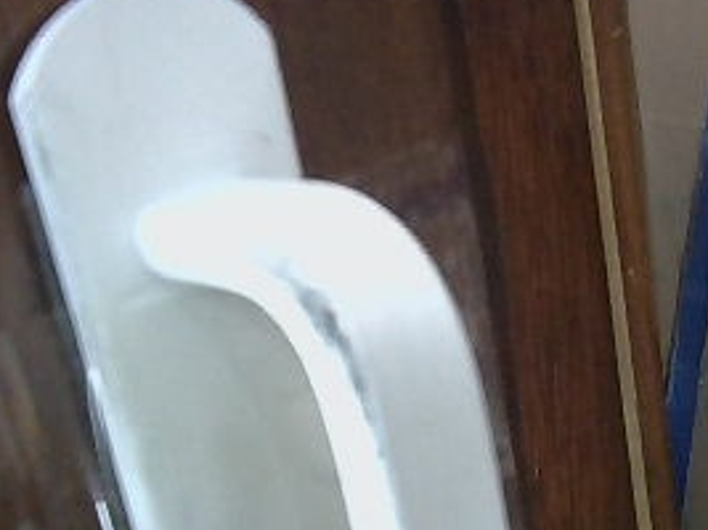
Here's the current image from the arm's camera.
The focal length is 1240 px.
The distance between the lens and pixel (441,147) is 23.9 cm.
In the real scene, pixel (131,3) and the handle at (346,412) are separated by 5.8 cm, point to point.
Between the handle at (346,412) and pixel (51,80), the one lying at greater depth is pixel (51,80).
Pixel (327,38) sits 20.2 cm from the camera.
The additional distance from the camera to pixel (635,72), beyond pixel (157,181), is 13.8 cm.
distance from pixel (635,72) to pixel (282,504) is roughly 16.4 cm
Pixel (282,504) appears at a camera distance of 14.7 cm.
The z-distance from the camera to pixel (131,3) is 14.3 cm.
